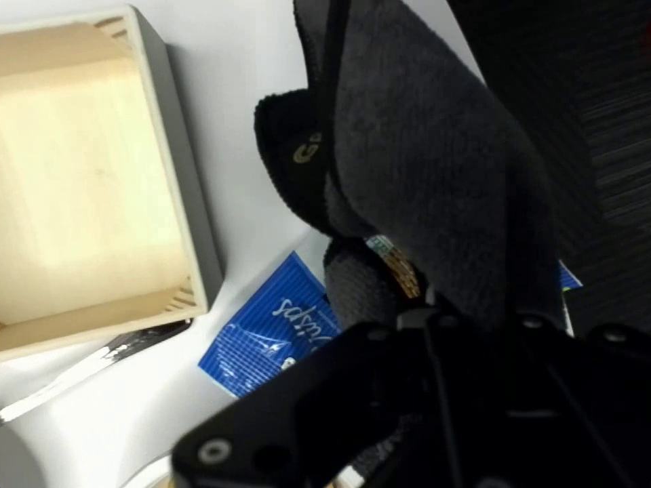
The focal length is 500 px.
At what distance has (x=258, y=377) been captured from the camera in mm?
263

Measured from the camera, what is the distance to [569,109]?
1.06 metres

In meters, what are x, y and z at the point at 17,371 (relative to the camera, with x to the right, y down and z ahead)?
(-0.164, 0.068, 0.281)

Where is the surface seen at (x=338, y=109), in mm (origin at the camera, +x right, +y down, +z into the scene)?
(4, -39, 146)

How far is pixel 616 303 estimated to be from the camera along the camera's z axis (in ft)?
3.73

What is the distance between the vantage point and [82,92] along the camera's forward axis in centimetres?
26.4

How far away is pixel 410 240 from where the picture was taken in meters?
0.14

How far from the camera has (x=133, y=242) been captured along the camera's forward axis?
27.7 cm

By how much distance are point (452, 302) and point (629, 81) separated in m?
1.19

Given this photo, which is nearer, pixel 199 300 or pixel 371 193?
pixel 371 193

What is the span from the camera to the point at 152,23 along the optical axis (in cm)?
26.4

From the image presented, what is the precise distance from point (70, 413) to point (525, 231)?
264 millimetres

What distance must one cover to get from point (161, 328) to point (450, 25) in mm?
234

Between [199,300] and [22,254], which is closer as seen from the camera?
[199,300]

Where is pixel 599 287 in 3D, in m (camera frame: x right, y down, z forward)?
(0.647, 0.102, 1.128)

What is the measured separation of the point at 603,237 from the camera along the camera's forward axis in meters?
1.11

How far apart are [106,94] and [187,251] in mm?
104

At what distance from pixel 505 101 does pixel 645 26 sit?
0.36 meters

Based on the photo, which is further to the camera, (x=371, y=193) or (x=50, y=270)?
(x=50, y=270)

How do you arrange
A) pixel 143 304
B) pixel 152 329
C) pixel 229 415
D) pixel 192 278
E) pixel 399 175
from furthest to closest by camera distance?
pixel 152 329 > pixel 143 304 > pixel 192 278 > pixel 399 175 > pixel 229 415

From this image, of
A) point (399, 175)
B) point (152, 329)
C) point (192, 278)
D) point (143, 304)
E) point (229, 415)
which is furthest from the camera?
point (152, 329)

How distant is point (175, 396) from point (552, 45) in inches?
42.17

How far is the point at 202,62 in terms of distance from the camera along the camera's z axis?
0.882 ft
